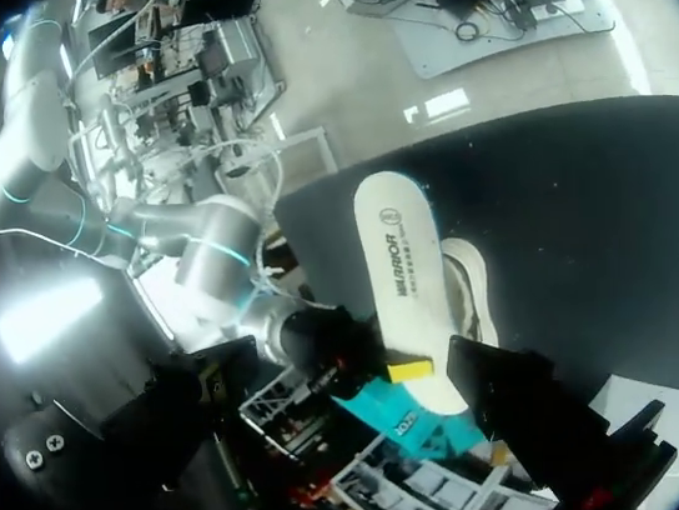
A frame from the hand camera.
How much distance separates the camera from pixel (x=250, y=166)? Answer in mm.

~1267 mm

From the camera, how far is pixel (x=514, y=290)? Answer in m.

~0.282 m

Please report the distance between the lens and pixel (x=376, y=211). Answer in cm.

~18.6 cm

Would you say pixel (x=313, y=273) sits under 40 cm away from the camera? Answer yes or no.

no

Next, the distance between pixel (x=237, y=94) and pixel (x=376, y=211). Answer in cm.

~218.1 cm

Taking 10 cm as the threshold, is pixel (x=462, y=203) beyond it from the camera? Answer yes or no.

yes

